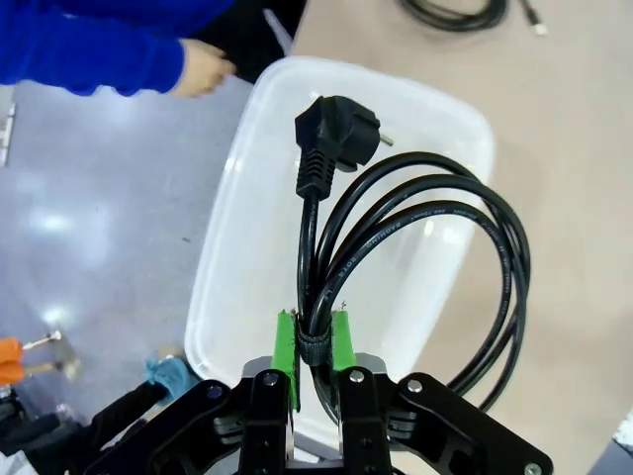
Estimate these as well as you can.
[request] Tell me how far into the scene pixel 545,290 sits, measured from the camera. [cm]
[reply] 34.8
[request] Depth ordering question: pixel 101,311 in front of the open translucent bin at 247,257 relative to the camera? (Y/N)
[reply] N
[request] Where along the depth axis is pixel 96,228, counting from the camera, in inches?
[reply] 66.6
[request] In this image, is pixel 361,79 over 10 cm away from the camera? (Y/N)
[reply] Y
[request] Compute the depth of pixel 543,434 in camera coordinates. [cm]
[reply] 36.1
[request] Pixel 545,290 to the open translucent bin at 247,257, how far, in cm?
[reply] 34.1
